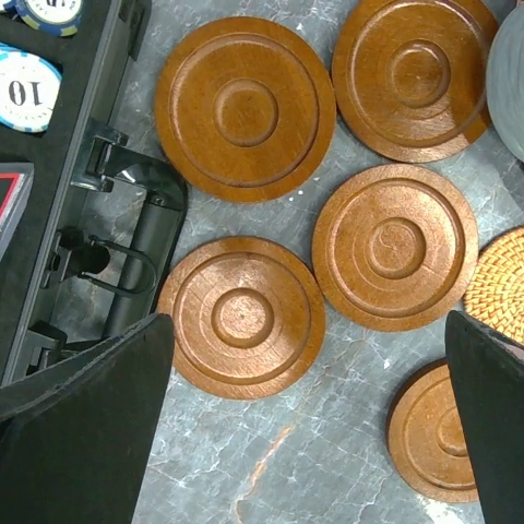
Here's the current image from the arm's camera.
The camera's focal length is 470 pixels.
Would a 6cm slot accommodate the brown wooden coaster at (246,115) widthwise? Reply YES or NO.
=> NO
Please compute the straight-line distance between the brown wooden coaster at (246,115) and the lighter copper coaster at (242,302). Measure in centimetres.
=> about 11.9cm
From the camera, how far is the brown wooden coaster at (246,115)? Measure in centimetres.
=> about 28.9cm
